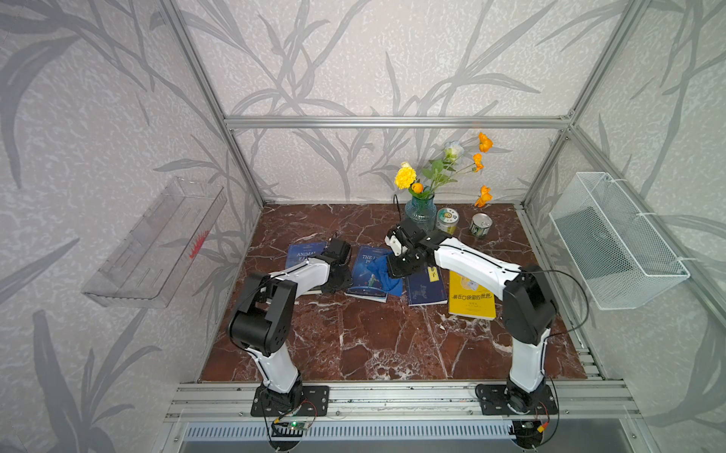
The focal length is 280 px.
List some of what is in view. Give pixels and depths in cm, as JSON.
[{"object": "Animal Farm book", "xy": [296, 253], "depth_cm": 105.5}, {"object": "open silver tin can", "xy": [481, 224], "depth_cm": 108.8}, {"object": "yellow orange flower bouquet", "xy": [486, 196], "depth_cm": 91.8}]
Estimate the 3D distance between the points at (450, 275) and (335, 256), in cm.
43.4
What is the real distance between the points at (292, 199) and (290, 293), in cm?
84.4
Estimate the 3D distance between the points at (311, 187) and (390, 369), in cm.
79.0
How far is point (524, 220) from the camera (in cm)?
121.3
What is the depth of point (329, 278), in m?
0.70
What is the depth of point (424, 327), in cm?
88.7
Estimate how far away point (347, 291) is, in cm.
95.2
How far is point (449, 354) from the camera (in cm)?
83.2
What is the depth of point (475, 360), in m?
0.82
